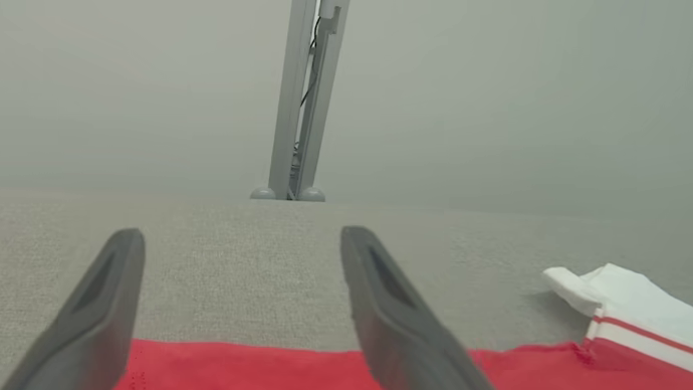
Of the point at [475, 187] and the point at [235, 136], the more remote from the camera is the point at [475, 187].
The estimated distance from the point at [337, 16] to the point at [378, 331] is 0.603 m.
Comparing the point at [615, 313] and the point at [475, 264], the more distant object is the point at [475, 264].
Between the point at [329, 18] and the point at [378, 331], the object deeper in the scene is the point at [329, 18].
